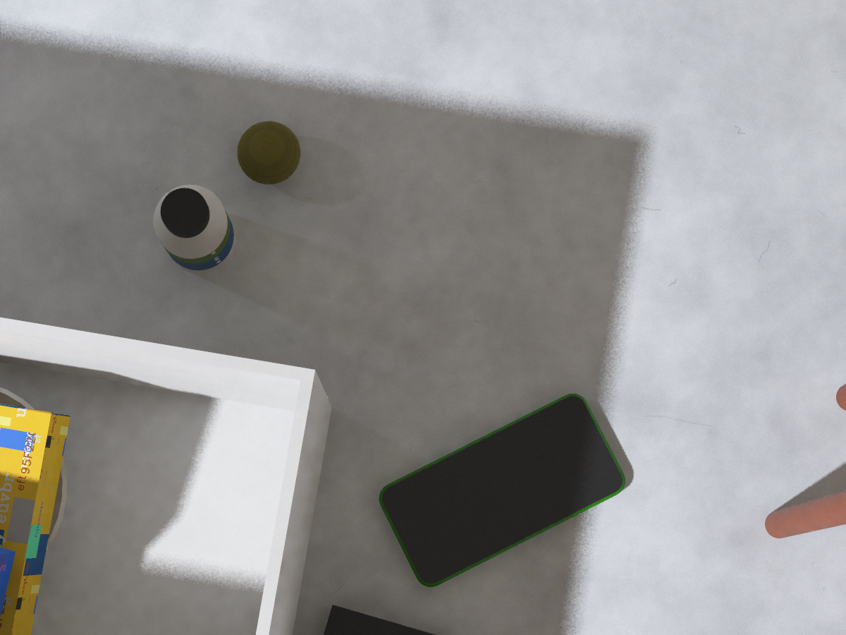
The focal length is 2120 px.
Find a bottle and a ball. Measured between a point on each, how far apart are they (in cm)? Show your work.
Bottle: at (194, 228), depth ≈ 134.1 cm
Ball: at (268, 152), depth ≈ 141.0 cm
Offset across the image ≈ 6.8 cm
Depth offset = 141.0 - 134.1 = 6.9 cm
Total distance = sqrt(offset across the image^2 + depth offset^2) = sqrt(6.8^2 + 6.9^2) = 9.7 cm
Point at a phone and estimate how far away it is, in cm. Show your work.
Pixel: (501, 490)
Opposite edges: (399, 541), (605, 438)
Apparent size = sqrt((605 - 399)^2 + (541 - 438)^2) = 230 px
Physical size ≈ 15.4 cm
Distance from the camera = focal length * physical size / apparent size = 2120 * 15.4 / 230 = 141.9 cm
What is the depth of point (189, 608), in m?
1.41
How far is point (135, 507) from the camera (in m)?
1.42
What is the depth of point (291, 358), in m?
1.43
